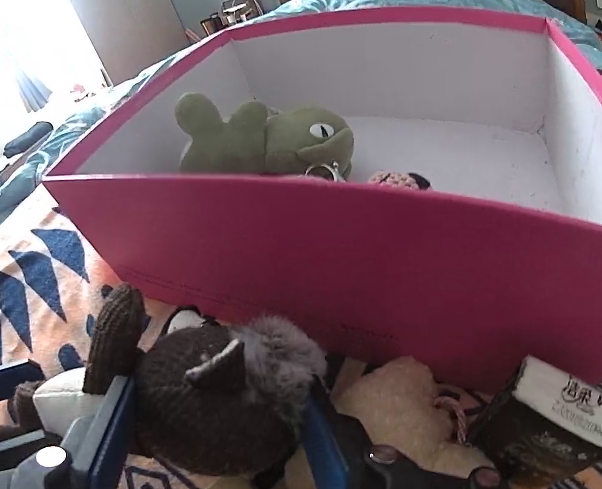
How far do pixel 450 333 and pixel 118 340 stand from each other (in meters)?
0.119

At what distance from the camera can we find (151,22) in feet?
7.186

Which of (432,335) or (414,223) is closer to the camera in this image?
(414,223)

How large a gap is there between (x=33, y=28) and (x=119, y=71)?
2.228 feet

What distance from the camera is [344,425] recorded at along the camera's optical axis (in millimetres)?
89

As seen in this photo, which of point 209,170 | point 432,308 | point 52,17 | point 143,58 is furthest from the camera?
point 143,58

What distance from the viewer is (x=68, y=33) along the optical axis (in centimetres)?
179.7

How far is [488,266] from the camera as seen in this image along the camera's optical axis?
100 millimetres

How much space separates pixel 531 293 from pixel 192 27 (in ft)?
9.827

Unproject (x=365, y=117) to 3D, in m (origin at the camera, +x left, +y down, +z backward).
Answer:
(-0.065, -0.120, -0.338)

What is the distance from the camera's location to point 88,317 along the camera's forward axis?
0.228m

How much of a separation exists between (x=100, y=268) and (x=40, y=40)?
2451 mm

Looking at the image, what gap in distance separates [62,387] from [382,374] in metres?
0.122

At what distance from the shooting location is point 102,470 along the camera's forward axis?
64 millimetres

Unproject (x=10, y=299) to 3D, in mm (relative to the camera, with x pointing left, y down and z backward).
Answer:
(271, 46, -271)

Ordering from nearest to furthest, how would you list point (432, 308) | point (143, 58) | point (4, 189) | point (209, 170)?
point (432, 308), point (209, 170), point (4, 189), point (143, 58)

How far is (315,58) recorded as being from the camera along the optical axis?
30.9 cm

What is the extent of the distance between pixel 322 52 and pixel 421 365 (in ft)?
0.891

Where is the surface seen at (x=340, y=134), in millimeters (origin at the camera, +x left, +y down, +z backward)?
(-27, -71, -234)

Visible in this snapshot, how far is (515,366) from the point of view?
0.419 feet

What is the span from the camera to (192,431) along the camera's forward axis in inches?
3.76

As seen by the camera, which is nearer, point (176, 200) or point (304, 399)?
point (304, 399)

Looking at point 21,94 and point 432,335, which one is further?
point 21,94
